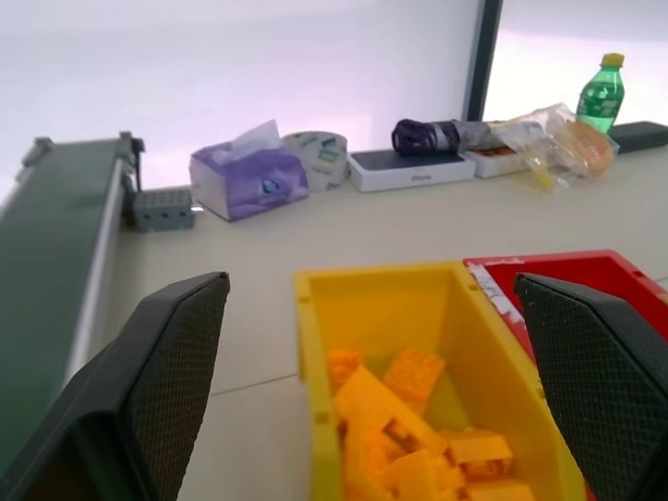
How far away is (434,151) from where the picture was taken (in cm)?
65.4

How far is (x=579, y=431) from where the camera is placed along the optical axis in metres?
0.077

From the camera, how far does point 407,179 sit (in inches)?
24.26

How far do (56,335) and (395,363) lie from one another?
210mm

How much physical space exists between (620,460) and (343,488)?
6.19 inches

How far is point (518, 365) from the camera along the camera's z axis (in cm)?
22.2

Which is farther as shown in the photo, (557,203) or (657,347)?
(557,203)

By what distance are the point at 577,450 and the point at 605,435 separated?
10mm

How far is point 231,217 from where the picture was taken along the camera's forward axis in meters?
0.519

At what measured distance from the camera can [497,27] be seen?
0.939 m

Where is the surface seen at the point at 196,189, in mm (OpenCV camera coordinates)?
(-178, -79, 555)

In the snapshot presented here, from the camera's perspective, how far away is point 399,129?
65.0 centimetres

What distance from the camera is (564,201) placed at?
0.582 metres

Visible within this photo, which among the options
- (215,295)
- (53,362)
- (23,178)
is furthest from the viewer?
(23,178)

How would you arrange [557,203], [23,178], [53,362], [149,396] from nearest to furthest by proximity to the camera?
[149,396] → [53,362] → [23,178] → [557,203]

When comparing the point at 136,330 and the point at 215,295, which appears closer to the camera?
the point at 136,330

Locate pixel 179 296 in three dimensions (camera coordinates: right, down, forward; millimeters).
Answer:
(-29, 9, 79)

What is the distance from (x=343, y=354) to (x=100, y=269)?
7.27 inches

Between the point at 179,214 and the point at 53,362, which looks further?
the point at 179,214

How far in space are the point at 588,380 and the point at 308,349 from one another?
168 mm

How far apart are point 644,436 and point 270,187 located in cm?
50.2

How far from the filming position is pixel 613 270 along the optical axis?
1.015 ft

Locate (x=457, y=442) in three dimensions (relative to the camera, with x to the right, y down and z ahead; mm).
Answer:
(65, 102, 225)
